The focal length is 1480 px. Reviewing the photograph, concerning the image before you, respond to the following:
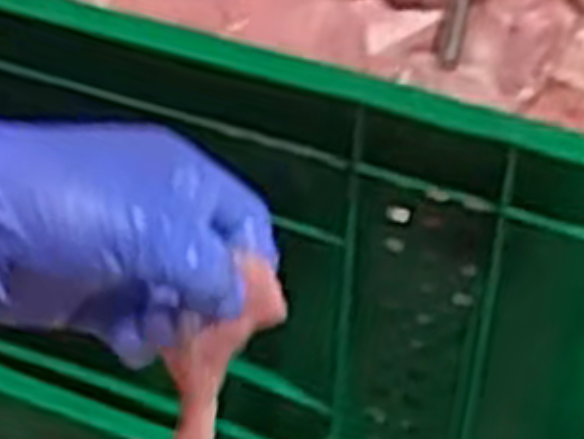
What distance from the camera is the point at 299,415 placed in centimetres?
76.6

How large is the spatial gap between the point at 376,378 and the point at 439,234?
0.336 feet

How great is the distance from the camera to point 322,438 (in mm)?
777

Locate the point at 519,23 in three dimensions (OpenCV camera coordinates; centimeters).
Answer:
(10.4, -9.0, 69.1)

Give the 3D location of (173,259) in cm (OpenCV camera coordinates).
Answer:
(-3.9, 1.3, 48.5)

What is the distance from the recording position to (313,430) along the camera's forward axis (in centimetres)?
77.5

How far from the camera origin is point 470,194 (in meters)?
0.62

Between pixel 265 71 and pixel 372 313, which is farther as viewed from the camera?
pixel 372 313

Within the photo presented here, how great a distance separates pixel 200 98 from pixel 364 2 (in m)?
0.12

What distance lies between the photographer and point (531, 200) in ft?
1.99

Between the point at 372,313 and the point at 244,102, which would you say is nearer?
the point at 244,102

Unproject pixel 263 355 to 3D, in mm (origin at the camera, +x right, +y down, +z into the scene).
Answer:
(-15, 68, 744)

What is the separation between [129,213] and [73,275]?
0.03 m

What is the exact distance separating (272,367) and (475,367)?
103 mm

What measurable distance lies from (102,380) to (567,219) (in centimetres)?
31.2

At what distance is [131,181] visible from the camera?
493 millimetres

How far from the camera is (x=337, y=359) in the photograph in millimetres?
731

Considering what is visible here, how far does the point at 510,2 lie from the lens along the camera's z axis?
697 millimetres

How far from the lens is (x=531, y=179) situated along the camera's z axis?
0.60 m

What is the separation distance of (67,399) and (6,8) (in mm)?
252
